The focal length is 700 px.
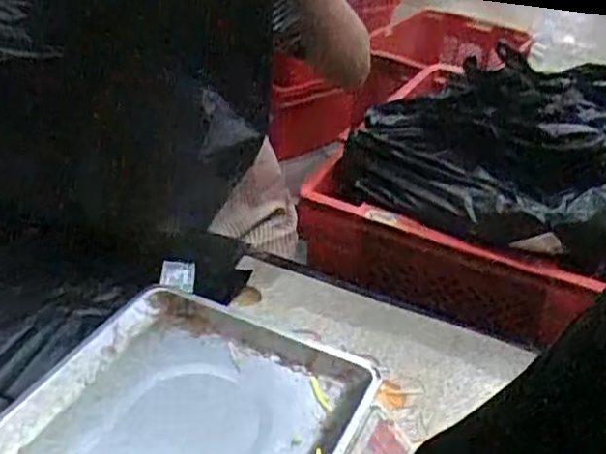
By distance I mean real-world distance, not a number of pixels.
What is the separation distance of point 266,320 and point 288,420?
0.265 metres

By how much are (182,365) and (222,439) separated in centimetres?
8.6

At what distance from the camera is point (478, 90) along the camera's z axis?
0.938 meters

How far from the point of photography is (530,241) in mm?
792

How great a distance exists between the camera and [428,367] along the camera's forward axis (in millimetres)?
765

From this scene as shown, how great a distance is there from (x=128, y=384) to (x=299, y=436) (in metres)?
0.150

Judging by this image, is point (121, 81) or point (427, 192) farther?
point (427, 192)

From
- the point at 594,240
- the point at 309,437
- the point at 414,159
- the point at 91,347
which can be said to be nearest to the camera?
the point at 309,437

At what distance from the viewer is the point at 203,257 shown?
928 mm

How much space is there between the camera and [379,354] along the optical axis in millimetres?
781

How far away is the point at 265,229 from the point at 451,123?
13.55 inches

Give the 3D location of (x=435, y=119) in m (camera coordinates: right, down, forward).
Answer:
(0.174, -0.142, 0.920)

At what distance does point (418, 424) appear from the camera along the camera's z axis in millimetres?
706

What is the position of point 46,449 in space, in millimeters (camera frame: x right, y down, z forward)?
(-191, 166, 536)

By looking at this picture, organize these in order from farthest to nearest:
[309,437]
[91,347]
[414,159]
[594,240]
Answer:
[414,159] > [594,240] > [91,347] > [309,437]

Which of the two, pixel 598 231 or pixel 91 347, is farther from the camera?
pixel 598 231

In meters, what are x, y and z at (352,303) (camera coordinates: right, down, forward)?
(0.061, 0.096, 0.874)

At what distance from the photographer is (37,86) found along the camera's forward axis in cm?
77.0

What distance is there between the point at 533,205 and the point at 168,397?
459 millimetres

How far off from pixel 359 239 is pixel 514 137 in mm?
228

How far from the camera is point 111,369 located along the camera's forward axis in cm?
61.0

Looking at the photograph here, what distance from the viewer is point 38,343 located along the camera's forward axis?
747 millimetres

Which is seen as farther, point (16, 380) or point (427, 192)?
point (427, 192)
